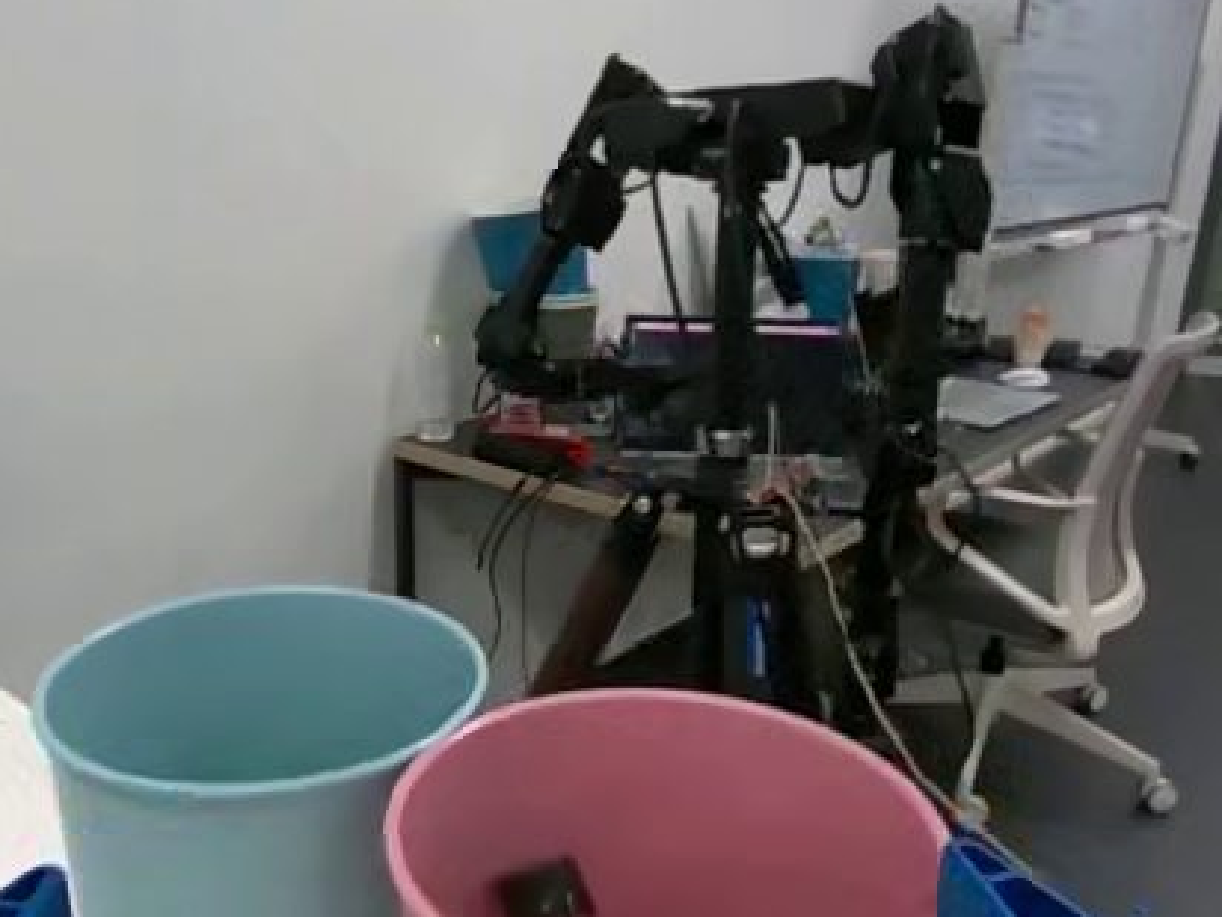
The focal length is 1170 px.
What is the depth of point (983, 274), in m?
3.023
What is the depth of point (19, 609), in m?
1.588
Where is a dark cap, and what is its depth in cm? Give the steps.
Position in the image: (547, 894)
Endpoints: (501, 910), (586, 884)
Apparent size = √((586 - 501)² + (910 - 884)²) = 89 px
Real size ≈ 3.2 cm
Depth = focal length · real size / apparent size = 1170 · 3.2 / 89 = 42.1 cm
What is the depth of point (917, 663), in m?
2.557
